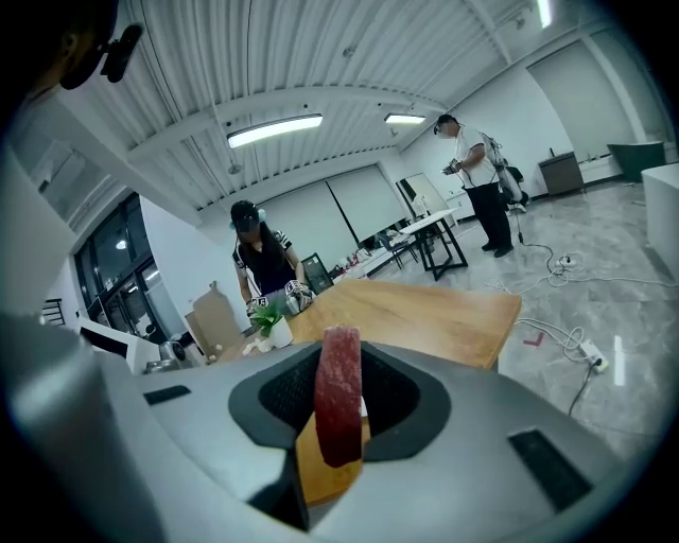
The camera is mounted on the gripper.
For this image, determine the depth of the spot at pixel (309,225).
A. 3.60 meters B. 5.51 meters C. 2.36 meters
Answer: A
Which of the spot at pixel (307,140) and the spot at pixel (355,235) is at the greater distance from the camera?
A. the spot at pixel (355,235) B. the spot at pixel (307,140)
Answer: A
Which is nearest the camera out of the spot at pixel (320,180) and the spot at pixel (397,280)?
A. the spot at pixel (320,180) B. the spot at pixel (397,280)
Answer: B
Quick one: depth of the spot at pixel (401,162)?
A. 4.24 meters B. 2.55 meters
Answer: A
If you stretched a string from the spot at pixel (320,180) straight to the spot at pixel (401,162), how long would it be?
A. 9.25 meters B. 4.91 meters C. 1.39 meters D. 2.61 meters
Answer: D
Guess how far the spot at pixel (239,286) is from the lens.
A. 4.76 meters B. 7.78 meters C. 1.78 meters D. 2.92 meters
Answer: D
